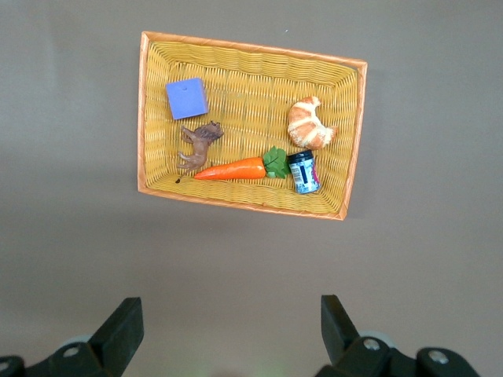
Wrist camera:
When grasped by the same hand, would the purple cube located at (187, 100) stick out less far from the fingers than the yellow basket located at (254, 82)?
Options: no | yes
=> yes
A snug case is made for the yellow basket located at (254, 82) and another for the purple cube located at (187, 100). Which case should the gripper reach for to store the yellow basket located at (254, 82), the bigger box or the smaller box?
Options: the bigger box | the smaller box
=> the bigger box
